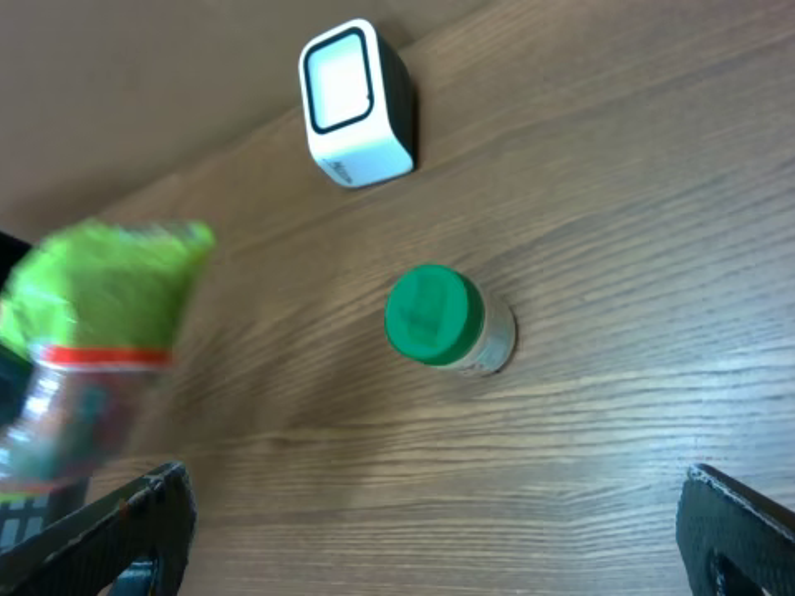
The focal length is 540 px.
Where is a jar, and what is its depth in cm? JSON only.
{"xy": [449, 322], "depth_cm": 34.3}
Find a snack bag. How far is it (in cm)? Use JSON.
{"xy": [85, 313], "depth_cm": 23.7}
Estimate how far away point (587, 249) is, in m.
0.40
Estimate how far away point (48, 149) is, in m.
0.70
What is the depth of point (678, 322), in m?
0.35
